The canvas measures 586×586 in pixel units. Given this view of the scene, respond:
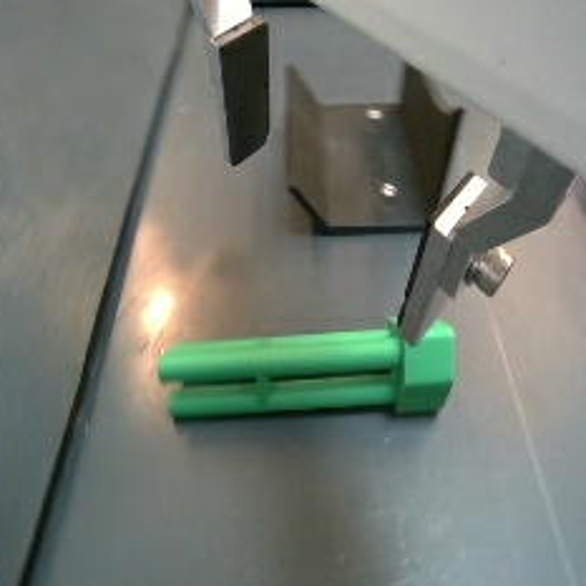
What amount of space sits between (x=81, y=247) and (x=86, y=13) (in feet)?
0.594

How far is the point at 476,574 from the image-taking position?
0.178 meters

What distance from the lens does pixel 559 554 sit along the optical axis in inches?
7.15

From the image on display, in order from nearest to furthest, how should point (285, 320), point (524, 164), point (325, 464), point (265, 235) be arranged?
point (524, 164)
point (325, 464)
point (285, 320)
point (265, 235)

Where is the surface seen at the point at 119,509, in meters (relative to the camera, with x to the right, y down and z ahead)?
(-0.087, 0.082, 0.197)

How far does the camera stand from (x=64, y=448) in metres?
0.208

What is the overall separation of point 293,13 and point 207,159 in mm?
219

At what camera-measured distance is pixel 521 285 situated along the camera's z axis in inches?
10.23

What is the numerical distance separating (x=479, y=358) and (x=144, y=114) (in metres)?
0.300

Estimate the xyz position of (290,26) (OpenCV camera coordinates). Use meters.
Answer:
(-0.003, -0.227, 0.447)

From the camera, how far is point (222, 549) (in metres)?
0.187

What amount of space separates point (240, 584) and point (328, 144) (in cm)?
24.9

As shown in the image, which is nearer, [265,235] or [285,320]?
[285,320]

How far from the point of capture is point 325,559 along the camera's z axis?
0.184 meters

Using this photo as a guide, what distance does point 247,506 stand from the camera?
0.196 meters

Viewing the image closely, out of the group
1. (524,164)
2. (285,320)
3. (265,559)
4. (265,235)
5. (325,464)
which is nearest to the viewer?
(524,164)

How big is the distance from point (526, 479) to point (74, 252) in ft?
0.911

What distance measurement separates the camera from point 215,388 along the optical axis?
21.4 cm

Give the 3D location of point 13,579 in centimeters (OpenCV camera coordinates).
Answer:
(-12.3, 9.5, 17.2)

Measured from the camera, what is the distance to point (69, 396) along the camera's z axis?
21.5 cm

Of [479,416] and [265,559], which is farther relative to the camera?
[479,416]
